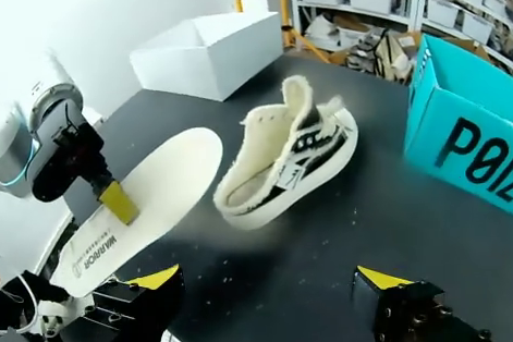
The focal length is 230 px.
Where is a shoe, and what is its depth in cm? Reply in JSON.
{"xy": [298, 144], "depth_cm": 26.0}
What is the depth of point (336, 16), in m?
1.811
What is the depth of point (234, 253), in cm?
29.1
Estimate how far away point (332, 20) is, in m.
1.903
